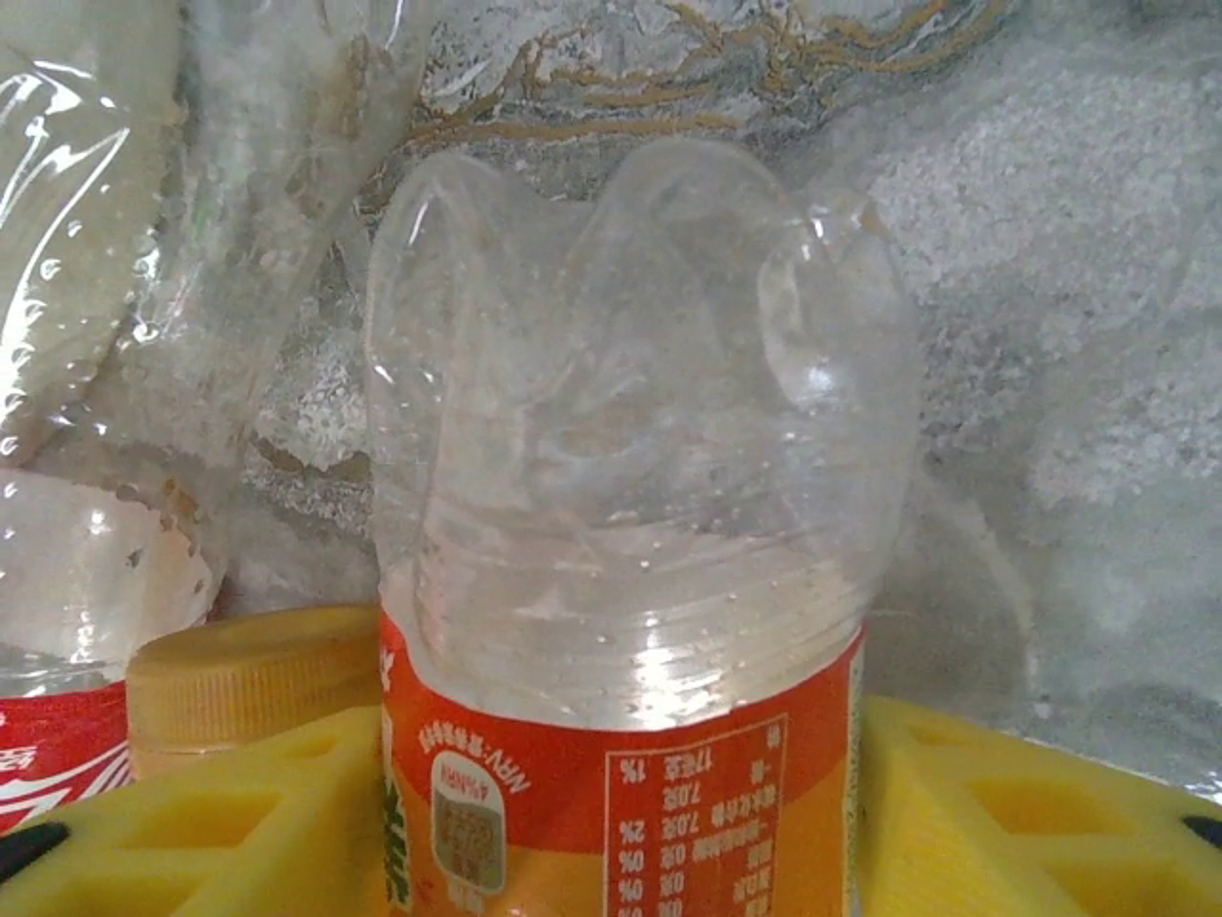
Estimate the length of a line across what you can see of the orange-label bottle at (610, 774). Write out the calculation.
Real span ≈ 4.8 cm
Edge pixels: (389, 766), (854, 783)
Apparent span = √((854 - 389)² + (783 - 766)²) = 465 px
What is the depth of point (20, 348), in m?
0.160
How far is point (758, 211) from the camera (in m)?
0.106
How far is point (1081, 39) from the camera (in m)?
0.090
